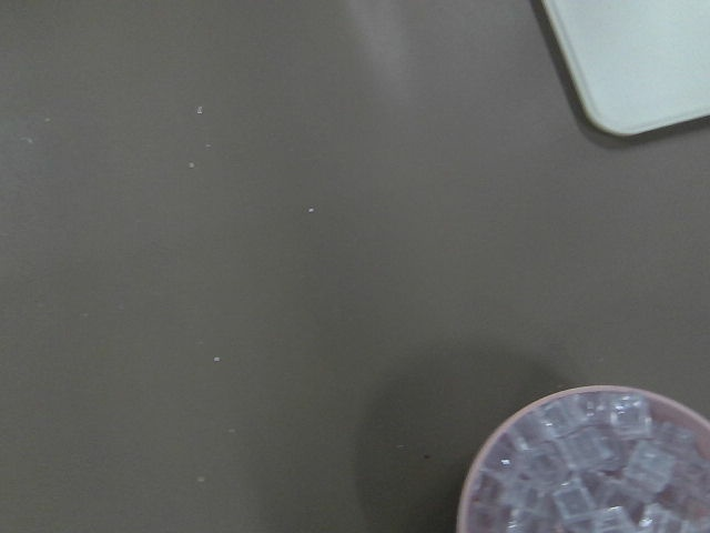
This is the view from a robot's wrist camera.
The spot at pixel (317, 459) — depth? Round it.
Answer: About 42 cm.
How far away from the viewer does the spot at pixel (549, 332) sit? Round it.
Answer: About 43 cm.
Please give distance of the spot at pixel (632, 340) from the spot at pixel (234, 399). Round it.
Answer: About 33 cm.
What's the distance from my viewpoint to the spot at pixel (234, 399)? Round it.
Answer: About 43 cm.
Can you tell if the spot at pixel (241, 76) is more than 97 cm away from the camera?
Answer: No.
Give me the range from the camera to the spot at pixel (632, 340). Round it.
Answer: About 43 cm.
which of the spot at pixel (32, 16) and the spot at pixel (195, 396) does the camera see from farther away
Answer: The spot at pixel (32, 16).
